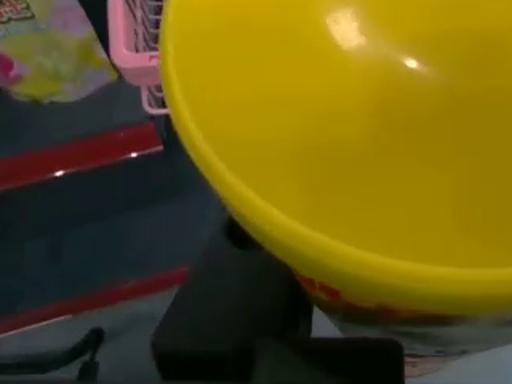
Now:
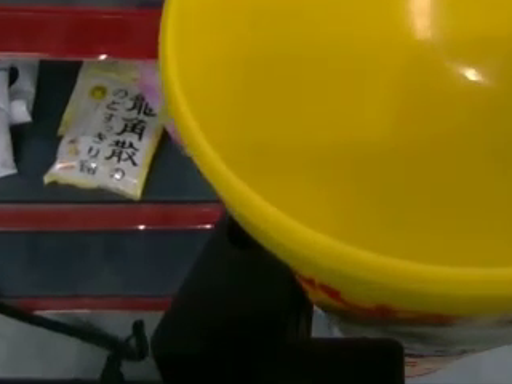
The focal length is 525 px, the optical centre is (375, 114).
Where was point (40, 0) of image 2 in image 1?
out of view
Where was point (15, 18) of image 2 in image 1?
out of view
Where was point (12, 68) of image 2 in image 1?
out of view
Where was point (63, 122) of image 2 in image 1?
out of view
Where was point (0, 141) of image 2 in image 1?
out of view
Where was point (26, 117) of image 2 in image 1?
out of view
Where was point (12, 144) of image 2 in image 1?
out of view
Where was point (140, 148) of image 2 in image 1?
out of view
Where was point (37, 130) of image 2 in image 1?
out of view
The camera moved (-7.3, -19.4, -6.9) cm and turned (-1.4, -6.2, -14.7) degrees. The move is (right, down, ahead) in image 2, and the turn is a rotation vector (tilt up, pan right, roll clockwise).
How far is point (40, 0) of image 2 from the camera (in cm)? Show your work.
Match in image 1: out of view, so can't triangulate
Depth: about 35.2 cm
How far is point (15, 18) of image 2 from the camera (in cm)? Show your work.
Match in image 1: out of view, so can't triangulate
Depth: about 35.5 cm
